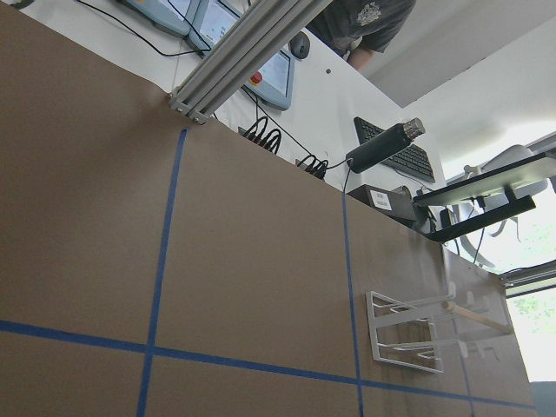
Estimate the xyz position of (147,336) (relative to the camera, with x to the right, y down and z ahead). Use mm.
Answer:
(-161, 154, 495)

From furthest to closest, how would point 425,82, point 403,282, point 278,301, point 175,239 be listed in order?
1. point 425,82
2. point 403,282
3. point 278,301
4. point 175,239

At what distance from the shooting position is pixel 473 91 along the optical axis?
7.589ft

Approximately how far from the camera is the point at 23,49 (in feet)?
1.724

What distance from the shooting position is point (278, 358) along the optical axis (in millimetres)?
616

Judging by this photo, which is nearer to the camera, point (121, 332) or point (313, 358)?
point (121, 332)

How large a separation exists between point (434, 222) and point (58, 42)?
1171mm

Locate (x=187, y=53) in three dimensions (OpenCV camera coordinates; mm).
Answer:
(-202, -349, 894)

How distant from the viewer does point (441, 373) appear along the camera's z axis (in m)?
0.896

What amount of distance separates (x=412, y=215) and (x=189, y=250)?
2.610 ft

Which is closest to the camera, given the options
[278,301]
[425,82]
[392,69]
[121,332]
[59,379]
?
[59,379]

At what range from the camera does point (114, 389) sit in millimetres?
448

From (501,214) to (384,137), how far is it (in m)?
0.409

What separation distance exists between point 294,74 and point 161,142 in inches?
23.74

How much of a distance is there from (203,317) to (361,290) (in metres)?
0.378

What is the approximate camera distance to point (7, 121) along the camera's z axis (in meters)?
0.479

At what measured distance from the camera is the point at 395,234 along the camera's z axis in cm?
100.1

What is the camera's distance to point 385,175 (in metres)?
1.309

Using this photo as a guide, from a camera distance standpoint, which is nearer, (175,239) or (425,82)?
(175,239)

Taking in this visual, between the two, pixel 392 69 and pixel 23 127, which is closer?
pixel 23 127

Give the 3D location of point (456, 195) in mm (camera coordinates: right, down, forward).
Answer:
(475, -42, 1077)

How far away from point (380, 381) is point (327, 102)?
81.6cm

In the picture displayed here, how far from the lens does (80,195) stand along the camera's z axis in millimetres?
506
